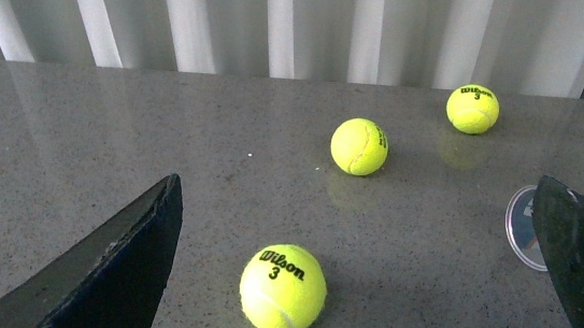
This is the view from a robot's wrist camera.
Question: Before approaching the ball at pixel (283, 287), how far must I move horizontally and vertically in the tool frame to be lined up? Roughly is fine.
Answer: Left by 1 inch, then down by 8 inches.

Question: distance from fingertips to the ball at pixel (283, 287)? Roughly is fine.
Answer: About 10 inches.

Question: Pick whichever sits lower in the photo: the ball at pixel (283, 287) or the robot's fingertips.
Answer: In the photo, the ball at pixel (283, 287) appears lower than the robot's fingertips.

